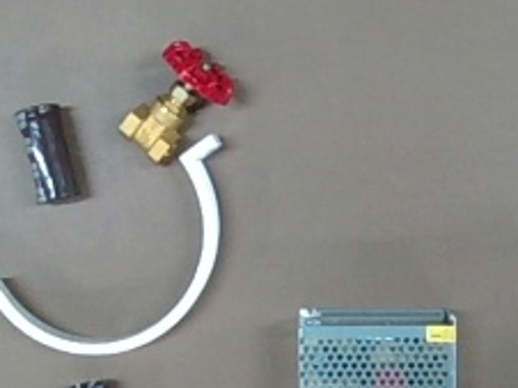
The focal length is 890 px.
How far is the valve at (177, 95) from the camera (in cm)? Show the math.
Real span ≈ 7.0 cm
Edges: (136, 142), (210, 60)
Apparent span = √((210 − 136)² + (142 − 60)²) = 110 px
Distance from the camera = focal length × real span ÷ apparent span = 890 × 7.0 ÷ 110 = 56.6 cm
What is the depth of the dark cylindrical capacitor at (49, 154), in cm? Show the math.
Real span ≈ 6.1 cm
Edges: (38, 107), (61, 201)
Apparent span = √((61 − 38)² + (201 − 107)²) = 97 px
Distance from the camera = focal length × real span ÷ apparent span = 890 × 6.1 ÷ 97 = 56.0 cm
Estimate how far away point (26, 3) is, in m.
0.583
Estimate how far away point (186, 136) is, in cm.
58.8
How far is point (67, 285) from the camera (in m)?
0.601
